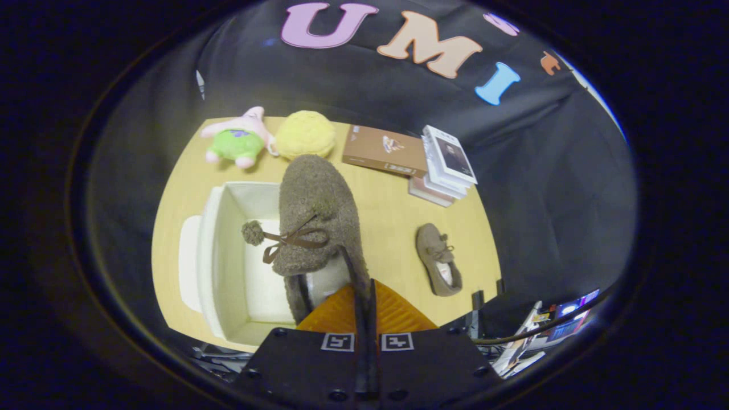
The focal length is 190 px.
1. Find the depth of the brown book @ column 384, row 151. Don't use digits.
Fifty-four centimetres
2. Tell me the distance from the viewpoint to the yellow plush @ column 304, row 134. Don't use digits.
Forty-one centimetres
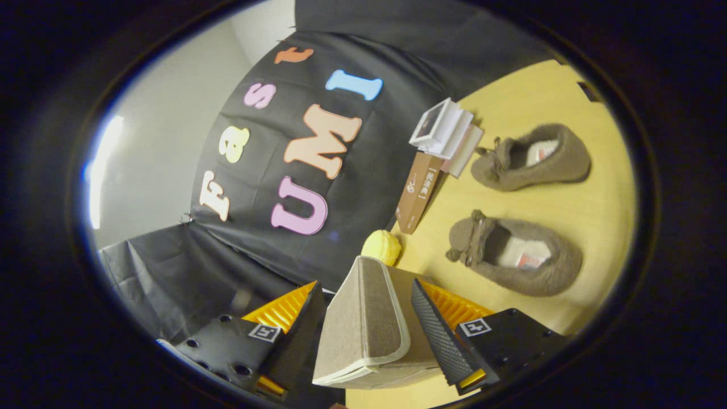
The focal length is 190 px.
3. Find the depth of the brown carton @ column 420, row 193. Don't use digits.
Fifty-four centimetres
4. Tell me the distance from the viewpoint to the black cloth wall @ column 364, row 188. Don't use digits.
Ninety-three centimetres
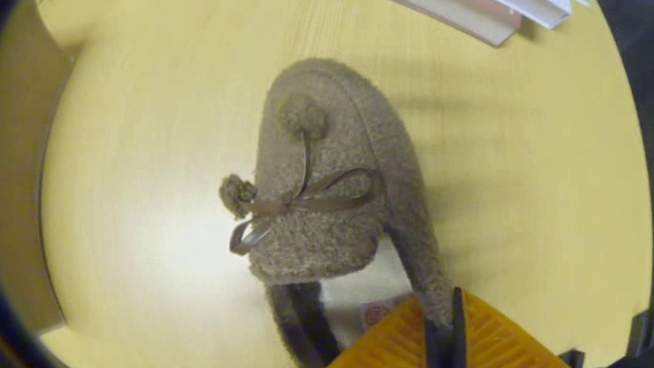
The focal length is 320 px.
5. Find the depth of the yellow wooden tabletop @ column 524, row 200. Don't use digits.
Twenty-three centimetres
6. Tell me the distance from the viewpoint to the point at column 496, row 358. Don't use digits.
Seven centimetres
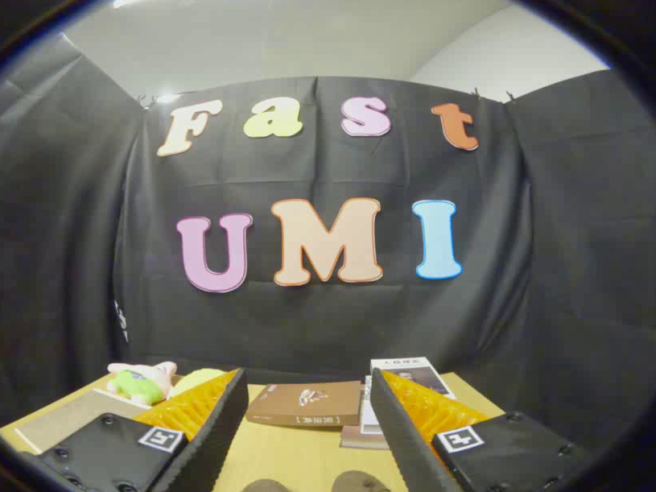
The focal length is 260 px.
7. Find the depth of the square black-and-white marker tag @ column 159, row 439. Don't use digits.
Five centimetres
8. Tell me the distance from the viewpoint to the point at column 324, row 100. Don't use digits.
Ninety-one centimetres
